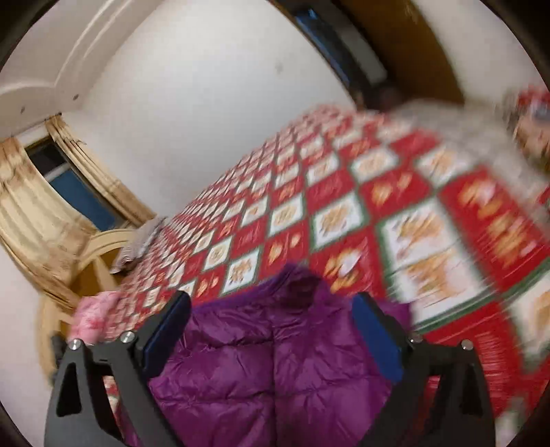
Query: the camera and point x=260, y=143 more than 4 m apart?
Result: No.
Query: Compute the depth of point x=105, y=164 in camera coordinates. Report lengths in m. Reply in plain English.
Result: Measured from the camera, point x=105, y=164 is 1.61 m away.
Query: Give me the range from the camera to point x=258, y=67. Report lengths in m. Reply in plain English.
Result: Point x=258, y=67 sits 1.62 m from the camera.
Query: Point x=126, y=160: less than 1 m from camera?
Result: No.
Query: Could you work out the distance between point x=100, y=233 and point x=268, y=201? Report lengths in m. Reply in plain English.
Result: Going straight from point x=100, y=233 to point x=268, y=201 covers 1.72 m.
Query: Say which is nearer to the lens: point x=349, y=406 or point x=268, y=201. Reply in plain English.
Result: Point x=349, y=406 and point x=268, y=201 differ in depth, and the closer of them is point x=349, y=406.
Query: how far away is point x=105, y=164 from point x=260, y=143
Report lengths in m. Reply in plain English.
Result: Taking depth into account, point x=260, y=143 and point x=105, y=164 are 1.67 m apart.
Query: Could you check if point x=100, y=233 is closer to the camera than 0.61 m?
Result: No.
